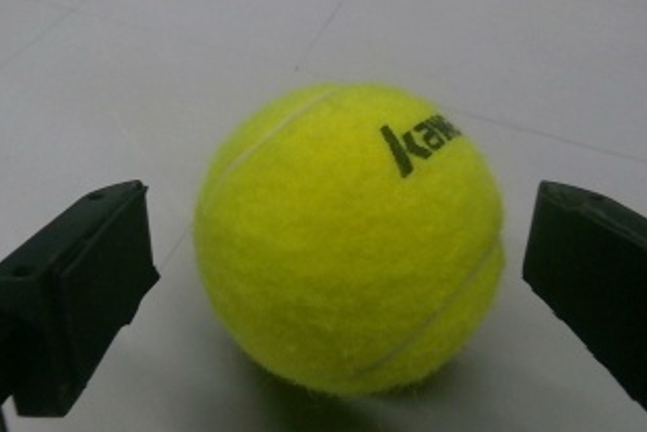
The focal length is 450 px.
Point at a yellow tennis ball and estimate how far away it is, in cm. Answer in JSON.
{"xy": [350, 193], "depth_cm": 7.2}
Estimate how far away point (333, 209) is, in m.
0.07
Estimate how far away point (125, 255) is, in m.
0.08
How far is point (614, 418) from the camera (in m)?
0.11
